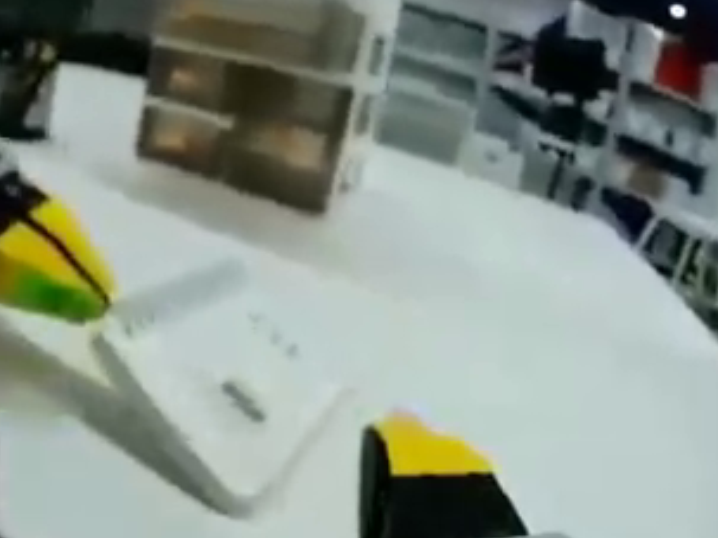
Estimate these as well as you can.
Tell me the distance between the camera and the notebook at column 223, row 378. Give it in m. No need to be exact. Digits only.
0.2
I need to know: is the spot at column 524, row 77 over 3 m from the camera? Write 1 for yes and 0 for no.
1
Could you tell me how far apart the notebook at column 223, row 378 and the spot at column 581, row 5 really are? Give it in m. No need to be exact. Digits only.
5.5
